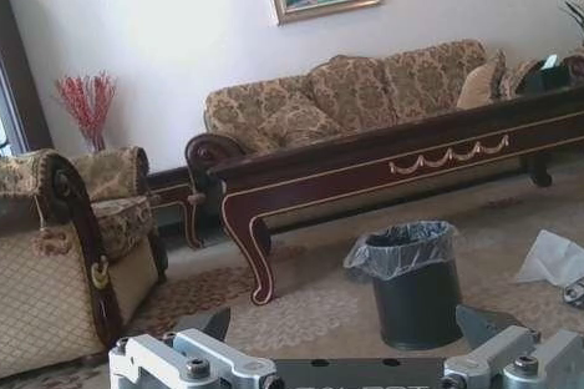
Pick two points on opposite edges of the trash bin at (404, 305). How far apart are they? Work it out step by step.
Actual span ≈ 33.1 cm
Endpoints: (397, 226), (409, 349)
Span in pixels = sqrt((409 - 397)^2 + (349 - 226)^2) = 124 px
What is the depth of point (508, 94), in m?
2.930
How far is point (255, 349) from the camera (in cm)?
137.9
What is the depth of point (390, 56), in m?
3.552
